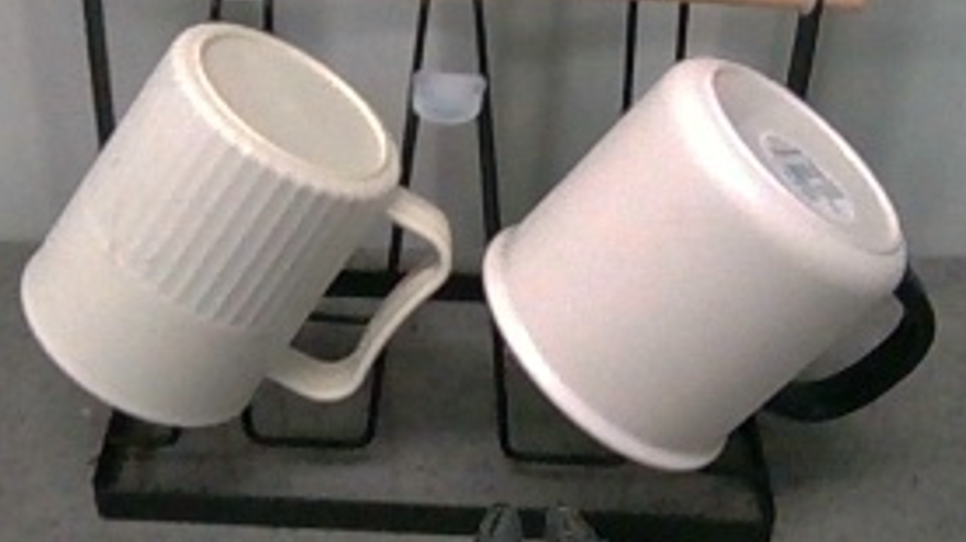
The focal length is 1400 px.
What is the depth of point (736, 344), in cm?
37.8
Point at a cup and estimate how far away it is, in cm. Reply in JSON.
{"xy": [222, 211], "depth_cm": 37.8}
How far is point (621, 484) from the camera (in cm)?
48.5
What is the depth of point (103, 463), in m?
0.475
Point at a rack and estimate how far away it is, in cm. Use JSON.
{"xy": [407, 473], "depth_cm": 48.5}
